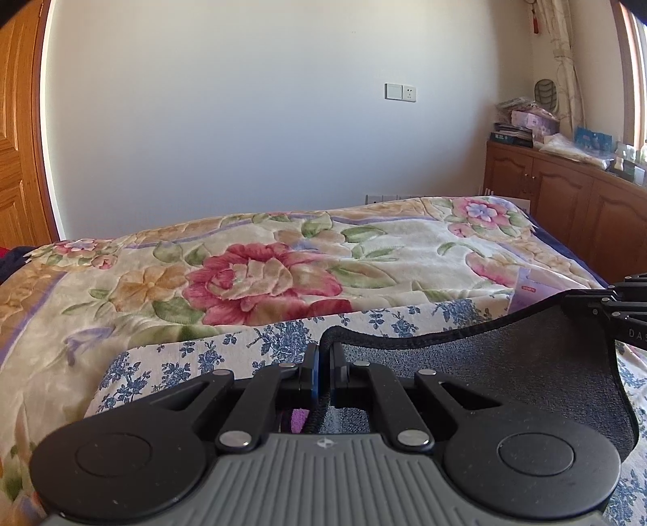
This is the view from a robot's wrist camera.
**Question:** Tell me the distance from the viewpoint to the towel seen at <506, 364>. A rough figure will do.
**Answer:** In camera coordinates, the towel seen at <506, 364> has a depth of 7 in.

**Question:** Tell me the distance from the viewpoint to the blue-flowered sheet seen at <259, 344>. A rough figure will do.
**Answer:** In camera coordinates, the blue-flowered sheet seen at <259, 344> has a depth of 13 in.

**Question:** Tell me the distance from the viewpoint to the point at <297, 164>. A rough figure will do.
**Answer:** In camera coordinates, the point at <297, 164> has a depth of 53 in.

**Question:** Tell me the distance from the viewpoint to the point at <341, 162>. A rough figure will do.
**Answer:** In camera coordinates, the point at <341, 162> has a depth of 55 in.

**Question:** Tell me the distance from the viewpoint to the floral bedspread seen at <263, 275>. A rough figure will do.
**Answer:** In camera coordinates, the floral bedspread seen at <263, 275> has a depth of 20 in.

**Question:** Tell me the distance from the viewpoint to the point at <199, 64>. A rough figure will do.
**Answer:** In camera coordinates, the point at <199, 64> has a depth of 40 in.

